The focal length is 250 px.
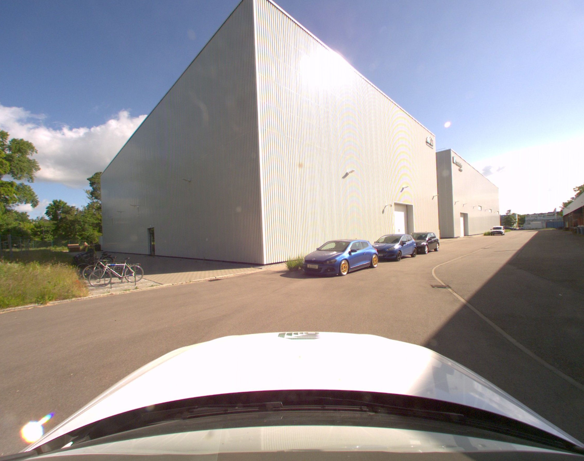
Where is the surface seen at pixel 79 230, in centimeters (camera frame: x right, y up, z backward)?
(-5908, -14, -7118)

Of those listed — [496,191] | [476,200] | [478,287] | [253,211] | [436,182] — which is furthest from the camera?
[496,191]

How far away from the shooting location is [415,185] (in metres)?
28.9

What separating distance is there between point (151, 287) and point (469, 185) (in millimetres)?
57319

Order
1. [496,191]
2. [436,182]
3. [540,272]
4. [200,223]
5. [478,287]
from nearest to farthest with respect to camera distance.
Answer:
[478,287], [540,272], [200,223], [436,182], [496,191]

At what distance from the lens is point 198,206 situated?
1850 cm

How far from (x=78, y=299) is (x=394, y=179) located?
2481 cm

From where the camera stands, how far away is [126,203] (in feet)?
110

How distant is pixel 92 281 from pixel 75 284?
3.88 m

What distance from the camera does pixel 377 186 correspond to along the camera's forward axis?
73.1 ft

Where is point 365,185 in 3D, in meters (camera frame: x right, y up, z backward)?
(6.05, 3.69, -20.85)

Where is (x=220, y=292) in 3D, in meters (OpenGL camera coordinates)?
(-2.09, -1.77, -7.34)

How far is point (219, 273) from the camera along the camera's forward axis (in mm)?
11568

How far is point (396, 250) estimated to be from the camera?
1359cm

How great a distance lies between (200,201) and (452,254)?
1753 cm

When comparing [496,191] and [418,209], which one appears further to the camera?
[496,191]

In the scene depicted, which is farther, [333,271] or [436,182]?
[436,182]

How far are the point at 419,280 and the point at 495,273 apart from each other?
8.61 feet

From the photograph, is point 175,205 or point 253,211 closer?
point 253,211

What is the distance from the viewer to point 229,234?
15.5 m

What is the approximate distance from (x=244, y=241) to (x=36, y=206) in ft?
190

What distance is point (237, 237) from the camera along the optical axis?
1486cm

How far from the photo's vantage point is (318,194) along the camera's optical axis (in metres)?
16.5
